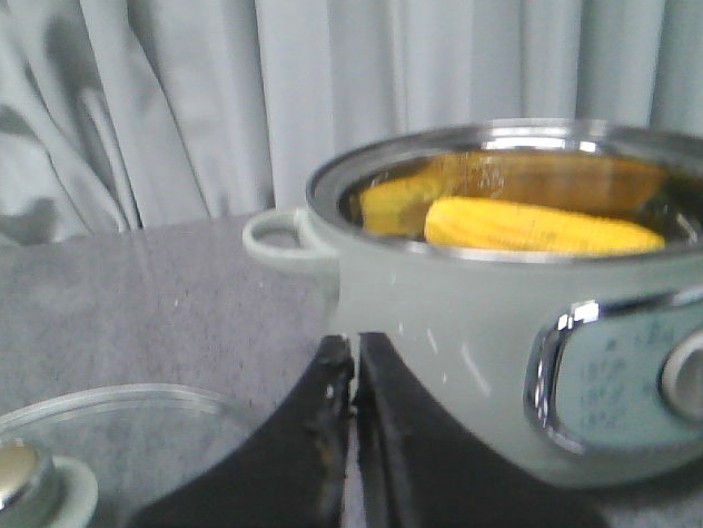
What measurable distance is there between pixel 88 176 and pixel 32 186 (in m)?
0.060

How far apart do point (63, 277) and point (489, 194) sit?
0.434 meters

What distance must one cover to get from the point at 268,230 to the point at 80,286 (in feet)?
1.064

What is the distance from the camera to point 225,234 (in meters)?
0.630

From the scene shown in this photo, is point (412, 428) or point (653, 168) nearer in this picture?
point (412, 428)

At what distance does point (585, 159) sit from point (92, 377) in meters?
0.384

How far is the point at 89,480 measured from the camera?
277 millimetres

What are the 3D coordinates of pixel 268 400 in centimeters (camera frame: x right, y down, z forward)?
(-5.4, 8.9, 36.5)

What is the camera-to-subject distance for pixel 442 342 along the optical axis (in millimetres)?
229

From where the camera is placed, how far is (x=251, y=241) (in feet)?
0.910

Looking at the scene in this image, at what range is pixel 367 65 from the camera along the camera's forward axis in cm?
63.9

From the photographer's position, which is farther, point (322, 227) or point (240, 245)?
point (240, 245)

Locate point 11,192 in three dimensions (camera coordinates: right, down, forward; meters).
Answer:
(-0.387, -0.082, 0.628)

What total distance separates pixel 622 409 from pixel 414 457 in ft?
0.586

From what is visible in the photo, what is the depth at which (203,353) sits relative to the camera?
42.1 cm

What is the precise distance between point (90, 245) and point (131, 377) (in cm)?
29.3

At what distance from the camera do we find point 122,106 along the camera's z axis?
1.964 ft

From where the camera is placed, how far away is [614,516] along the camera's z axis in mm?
261

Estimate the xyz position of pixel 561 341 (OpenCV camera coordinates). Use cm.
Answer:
(7.8, 2.9, 20.7)

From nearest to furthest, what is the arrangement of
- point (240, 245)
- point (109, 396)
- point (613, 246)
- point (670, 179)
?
point (613, 246), point (670, 179), point (109, 396), point (240, 245)

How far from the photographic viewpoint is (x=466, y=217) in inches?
14.84

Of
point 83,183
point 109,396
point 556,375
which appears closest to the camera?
point 556,375

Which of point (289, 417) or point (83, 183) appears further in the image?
point (83, 183)
